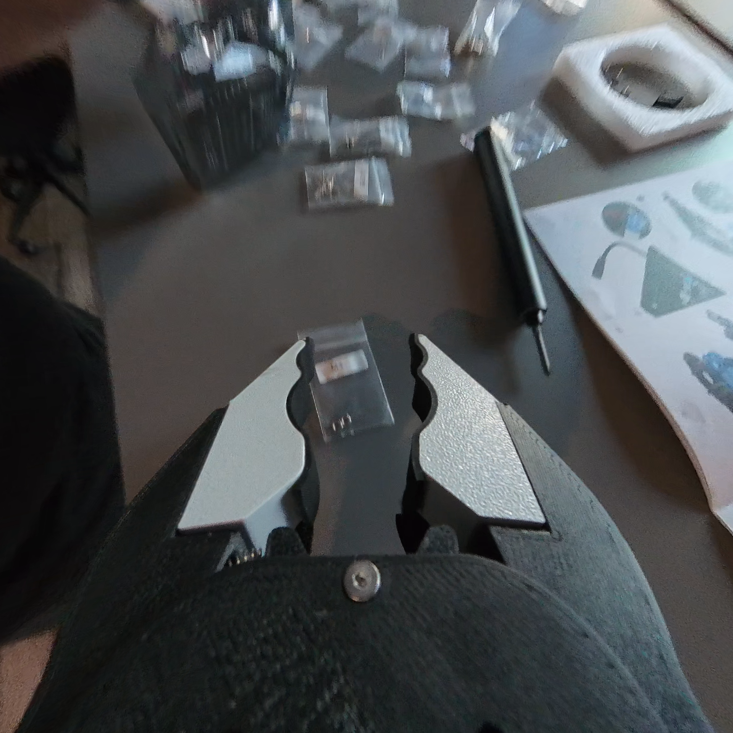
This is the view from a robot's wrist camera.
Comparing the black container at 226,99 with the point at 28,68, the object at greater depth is the point at 28,68.
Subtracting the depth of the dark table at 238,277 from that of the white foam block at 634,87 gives 78 millimeters.
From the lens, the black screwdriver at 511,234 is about 200 millimeters away.
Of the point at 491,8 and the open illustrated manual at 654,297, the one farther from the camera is the point at 491,8.
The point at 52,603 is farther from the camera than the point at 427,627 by 228 millimeters.
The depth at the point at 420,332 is 190 millimeters.
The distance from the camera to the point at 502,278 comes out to 205 millimeters.
